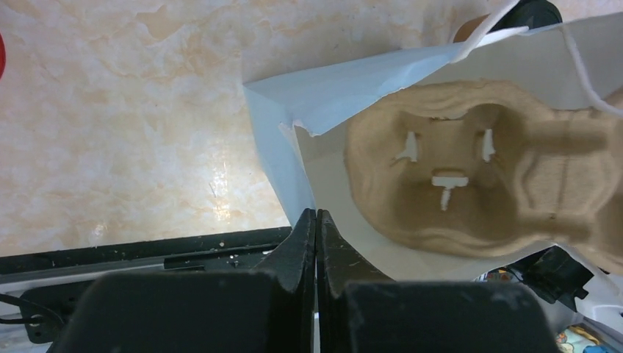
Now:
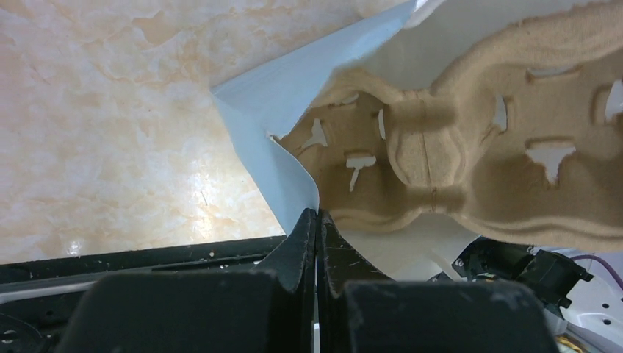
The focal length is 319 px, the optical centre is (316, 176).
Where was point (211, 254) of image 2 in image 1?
[222, 244]
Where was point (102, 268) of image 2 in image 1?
[118, 258]
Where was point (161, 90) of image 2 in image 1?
[167, 85]
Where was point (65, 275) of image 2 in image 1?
[84, 264]
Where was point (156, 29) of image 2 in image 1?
[159, 23]
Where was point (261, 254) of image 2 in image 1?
[270, 244]
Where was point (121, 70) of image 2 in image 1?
[127, 66]
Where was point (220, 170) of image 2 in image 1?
[227, 163]
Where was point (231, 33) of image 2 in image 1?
[234, 25]
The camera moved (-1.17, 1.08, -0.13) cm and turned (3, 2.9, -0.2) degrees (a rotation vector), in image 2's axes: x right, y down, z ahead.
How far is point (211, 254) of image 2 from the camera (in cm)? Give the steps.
In image 1: (222, 244)
Lens distortion: small
Without the rotation = (222, 244) rotated by (-3, -2.9, 0.2) degrees = (203, 263)
Shift in y = 263 - 254 = 9 px, too small to triangulate
Depth: about 40.5 cm
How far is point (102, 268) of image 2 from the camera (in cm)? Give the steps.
In image 1: (118, 258)
Lens distortion: small
Without the rotation = (118, 258) rotated by (-3, -2.9, 0.2) degrees = (91, 278)
Shift in x = 91 - 102 = -11 px
Pixels from centre = 91 - 316 = -225 px
Depth = (focal length * move right - pixels from centre * move ahead) / shift = (319 * (-1.17) - (-225) * (-0.13)) / (-11) = (-373.23 - 29.25) / (-11) = -402.48 / (-11) = 36.6 cm
